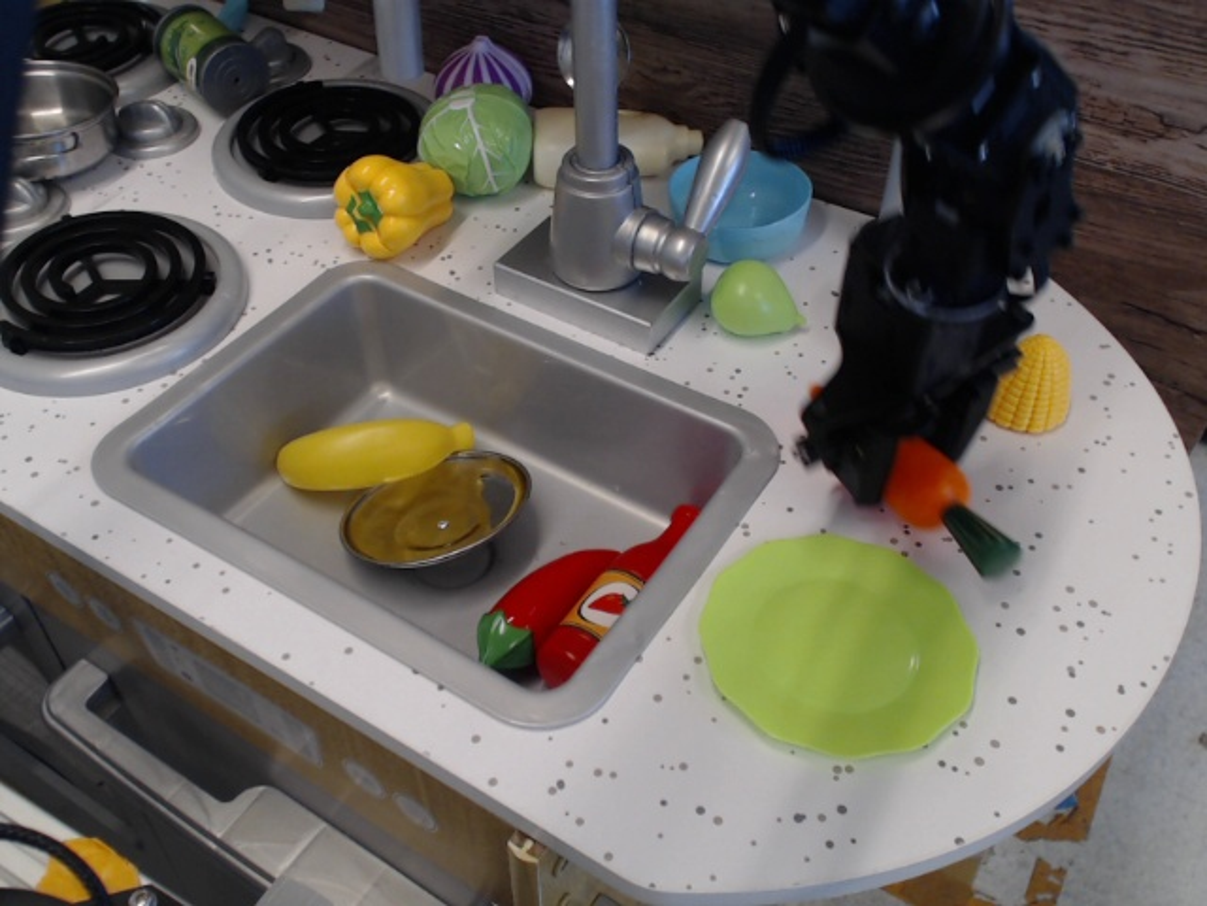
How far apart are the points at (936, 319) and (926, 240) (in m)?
0.026
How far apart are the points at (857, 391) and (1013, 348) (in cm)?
7.8
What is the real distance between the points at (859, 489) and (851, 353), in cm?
5.6
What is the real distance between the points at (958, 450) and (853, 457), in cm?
6.2
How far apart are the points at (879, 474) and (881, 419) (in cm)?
2.4
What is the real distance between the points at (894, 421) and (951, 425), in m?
0.038
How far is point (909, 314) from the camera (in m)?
0.391
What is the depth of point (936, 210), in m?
0.358
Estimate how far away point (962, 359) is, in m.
0.413
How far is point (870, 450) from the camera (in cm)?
42.0
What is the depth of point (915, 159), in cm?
36.0
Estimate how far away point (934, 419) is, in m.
0.469
